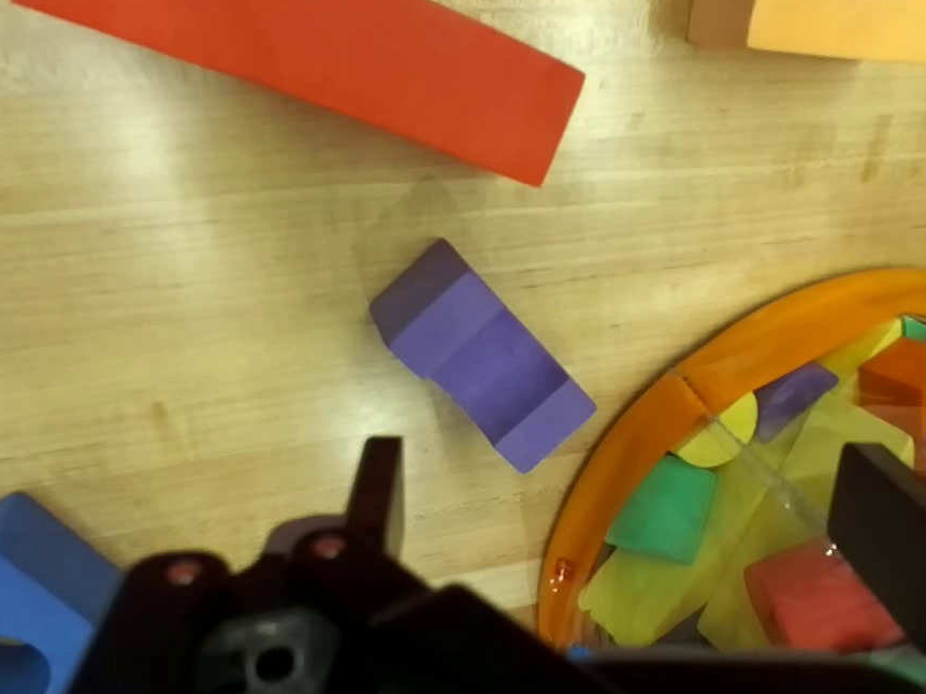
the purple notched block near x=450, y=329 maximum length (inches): 3.3
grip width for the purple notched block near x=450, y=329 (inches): 1.4
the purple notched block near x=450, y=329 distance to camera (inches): 10.1
